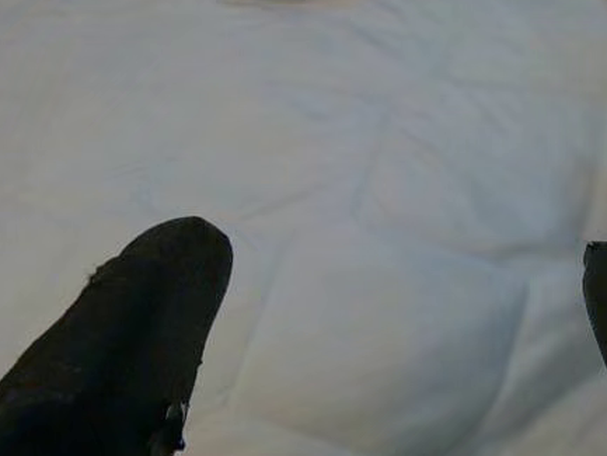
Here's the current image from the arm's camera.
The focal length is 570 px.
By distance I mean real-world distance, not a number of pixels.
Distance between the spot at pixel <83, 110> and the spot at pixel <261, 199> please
Approximately 6.5in.

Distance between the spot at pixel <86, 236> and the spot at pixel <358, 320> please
Approximately 6.4in.

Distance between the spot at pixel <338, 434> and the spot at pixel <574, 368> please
Approximately 4.7in.

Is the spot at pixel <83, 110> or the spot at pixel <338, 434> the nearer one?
The spot at pixel <338, 434>.

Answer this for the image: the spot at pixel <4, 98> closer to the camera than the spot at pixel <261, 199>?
No.

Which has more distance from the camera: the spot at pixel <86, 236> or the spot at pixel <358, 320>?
The spot at pixel <86, 236>.

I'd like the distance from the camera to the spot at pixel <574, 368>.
Approximately 10.6in.

